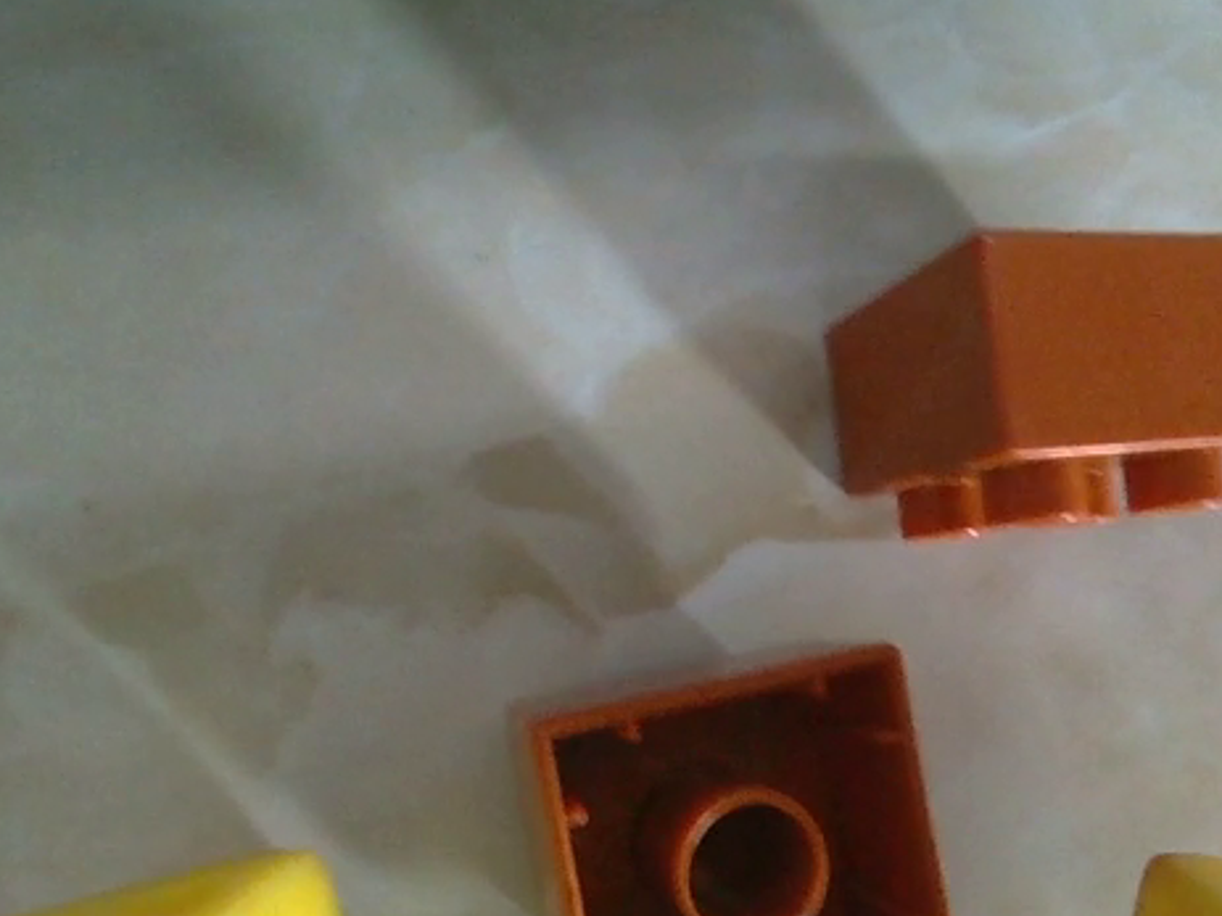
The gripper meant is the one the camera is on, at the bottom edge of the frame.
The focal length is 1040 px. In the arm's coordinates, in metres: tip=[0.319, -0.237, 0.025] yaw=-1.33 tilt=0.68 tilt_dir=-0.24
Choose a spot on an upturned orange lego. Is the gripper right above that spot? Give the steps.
Upturned orange lego: at (745, 877)
Going straight down, the gripper lands at: (730, 905)
Gap right in the picture ≈ 0.001 m
Gap up in the picture ≈ 0.003 m
Picture right, in the arm's axes = (cos(yaw), sin(yaw)) = (cos(-1.33), sin(-1.33)) = (0.238, -0.971)
Picture up, in the arm's axes = (-sin(yaw), cos(yaw)) = (0.971, 0.238)
Move = gap right × picture right + gap up × picture up = 0.001 × (0.238, -0.971) + 0.003 × (0.971, 0.238) = (0.003, 0.000) m
Goal = tip + move = (0.319, -0.237) + (0.003, 0.000) = (0.322, -0.237) m
Length of the move = √(0.003² + 0.000²) = 0.003 m
Lined up (within 0.02 m)? 0.003 < 0.02, so yes
